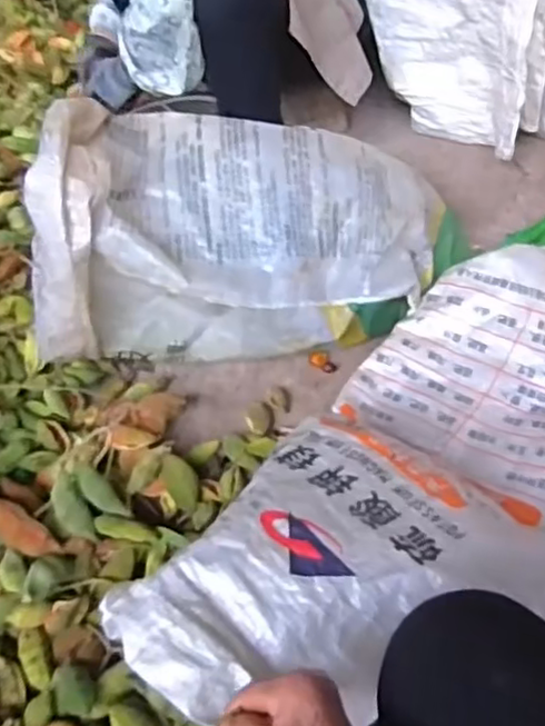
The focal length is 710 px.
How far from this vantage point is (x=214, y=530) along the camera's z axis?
66.4 centimetres

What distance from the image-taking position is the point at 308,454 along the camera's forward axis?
30.87 inches

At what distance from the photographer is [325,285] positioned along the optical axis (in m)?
1.085

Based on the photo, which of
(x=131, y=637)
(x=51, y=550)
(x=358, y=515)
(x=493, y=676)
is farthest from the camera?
(x=51, y=550)

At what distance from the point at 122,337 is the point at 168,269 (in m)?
0.190

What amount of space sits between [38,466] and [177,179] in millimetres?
473

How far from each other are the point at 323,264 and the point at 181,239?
20.6cm

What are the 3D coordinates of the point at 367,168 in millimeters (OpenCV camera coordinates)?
(153, -303, 1104)

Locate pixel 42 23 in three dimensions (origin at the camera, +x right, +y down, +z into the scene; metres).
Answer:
(-0.630, -0.962, 2.191)

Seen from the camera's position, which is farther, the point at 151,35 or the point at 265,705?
the point at 151,35

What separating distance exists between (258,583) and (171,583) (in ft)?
0.241

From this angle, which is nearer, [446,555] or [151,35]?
[446,555]

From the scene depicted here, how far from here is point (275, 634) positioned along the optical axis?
611 mm

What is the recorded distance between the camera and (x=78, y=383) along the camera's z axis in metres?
1.252

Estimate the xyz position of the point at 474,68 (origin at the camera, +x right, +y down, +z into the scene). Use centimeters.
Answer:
(40.4, -58.4, 136.8)

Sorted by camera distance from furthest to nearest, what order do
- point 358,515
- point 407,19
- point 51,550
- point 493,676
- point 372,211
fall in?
point 407,19, point 372,211, point 51,550, point 358,515, point 493,676

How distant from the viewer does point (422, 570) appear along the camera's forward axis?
25.20 inches

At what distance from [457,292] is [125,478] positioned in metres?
0.554

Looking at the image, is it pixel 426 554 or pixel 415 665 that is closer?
pixel 415 665

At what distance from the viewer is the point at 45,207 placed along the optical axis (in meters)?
0.969

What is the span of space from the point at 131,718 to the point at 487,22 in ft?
4.163

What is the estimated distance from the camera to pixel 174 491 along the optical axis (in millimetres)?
1023

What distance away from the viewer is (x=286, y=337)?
1.074m
